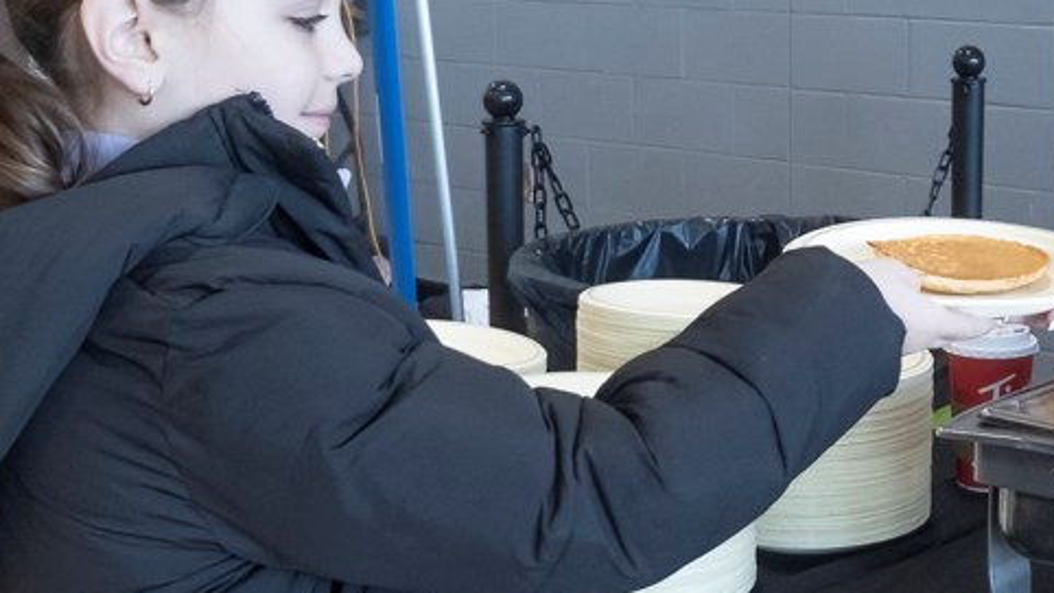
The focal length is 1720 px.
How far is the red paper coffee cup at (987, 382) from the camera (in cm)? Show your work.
Edges: (982, 335), (982, 492)
Real size ≈ 14.3 cm
Apparent size = 492 - 335 = 157 px
Depth = focal length · real size / apparent size = 1720 · 14.3 / 157 = 156.7 cm
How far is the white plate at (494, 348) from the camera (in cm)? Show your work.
Edges: (427, 321), (547, 367)
Real size ≈ 11.6 cm
Apparent size = √((547 - 427)² + (367 - 321)²) = 129 px
Depth = focal length · real size / apparent size = 1720 · 11.6 / 129 = 154.7 cm
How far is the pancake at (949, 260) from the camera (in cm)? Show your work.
Edges: (875, 254), (1049, 254)
Real size ≈ 13.3 cm
Apparent size = 1049 - 875 = 174 px
Depth = focal length · real size / apparent size = 1720 · 13.3 / 174 = 131.5 cm
